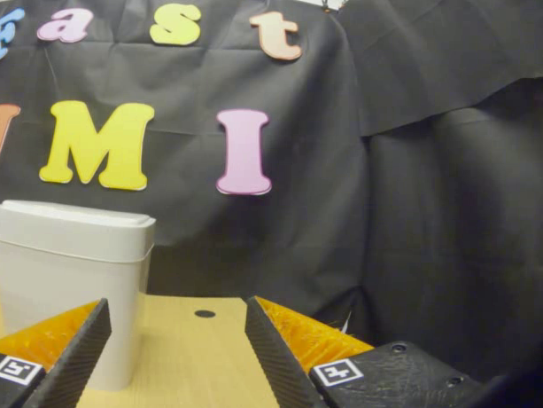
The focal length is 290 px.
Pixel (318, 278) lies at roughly ninety-two centimetres from the camera.
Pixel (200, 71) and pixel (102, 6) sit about fifty-seven centimetres from each other.
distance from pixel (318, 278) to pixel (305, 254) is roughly eleven centimetres
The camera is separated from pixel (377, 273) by eighty-seven centimetres.
